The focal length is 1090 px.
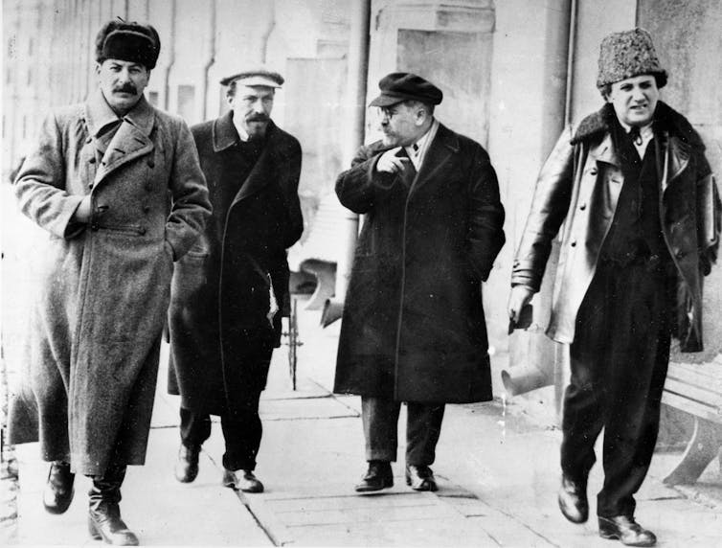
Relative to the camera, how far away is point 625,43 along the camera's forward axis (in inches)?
181

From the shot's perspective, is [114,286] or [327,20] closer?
[114,286]

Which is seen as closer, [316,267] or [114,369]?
[114,369]

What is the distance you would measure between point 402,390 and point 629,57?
5.75ft

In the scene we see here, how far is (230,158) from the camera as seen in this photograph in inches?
190

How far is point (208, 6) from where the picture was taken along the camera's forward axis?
4.89m

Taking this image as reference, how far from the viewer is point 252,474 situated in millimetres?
4879

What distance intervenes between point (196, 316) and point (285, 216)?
602 mm

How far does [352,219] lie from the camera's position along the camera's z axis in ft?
17.1

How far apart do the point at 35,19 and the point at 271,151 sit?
3.90 ft

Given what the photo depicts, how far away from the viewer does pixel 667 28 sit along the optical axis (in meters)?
5.08

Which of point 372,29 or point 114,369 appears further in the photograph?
point 372,29

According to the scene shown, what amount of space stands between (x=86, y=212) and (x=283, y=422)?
5.02ft

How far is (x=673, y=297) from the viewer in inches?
181

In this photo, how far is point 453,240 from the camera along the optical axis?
16.1 feet

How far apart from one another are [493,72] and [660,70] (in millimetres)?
965

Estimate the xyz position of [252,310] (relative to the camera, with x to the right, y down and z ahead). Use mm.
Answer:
(-488, 165, 4887)

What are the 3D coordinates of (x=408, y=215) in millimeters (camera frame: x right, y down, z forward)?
(213, -265, 4891)

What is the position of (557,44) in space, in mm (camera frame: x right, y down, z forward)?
(967, -1127, 5352)

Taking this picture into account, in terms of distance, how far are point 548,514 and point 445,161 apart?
1.62m

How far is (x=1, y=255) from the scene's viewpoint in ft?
15.7
